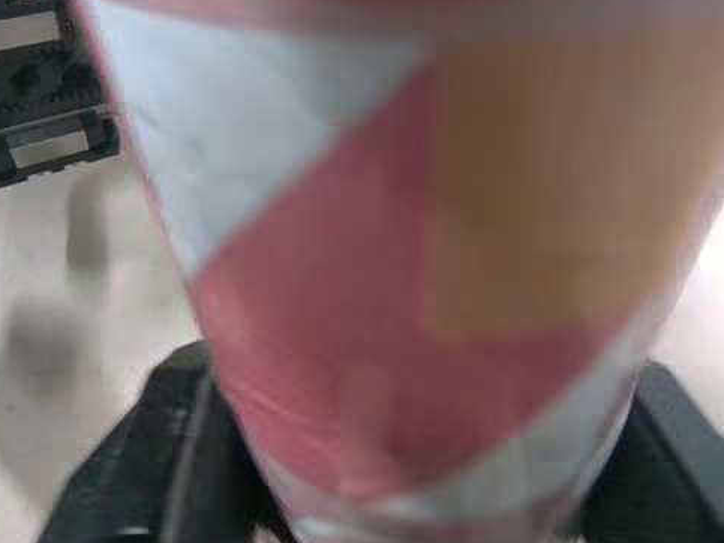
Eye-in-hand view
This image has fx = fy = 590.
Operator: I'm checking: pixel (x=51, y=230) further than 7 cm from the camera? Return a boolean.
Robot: true
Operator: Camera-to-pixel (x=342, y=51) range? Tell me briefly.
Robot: Measured from the camera, pixel (x=342, y=51) is 4.2 cm away.
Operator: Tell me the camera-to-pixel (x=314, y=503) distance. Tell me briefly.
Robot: Pixel (x=314, y=503) has a depth from the camera of 6.0 cm.
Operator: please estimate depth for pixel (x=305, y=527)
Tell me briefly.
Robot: Looking through the camera, pixel (x=305, y=527) is about 6.4 cm away.
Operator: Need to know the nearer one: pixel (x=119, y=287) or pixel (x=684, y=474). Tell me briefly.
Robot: Checking pixel (x=119, y=287) against pixel (x=684, y=474), the one with less depth is pixel (x=684, y=474).
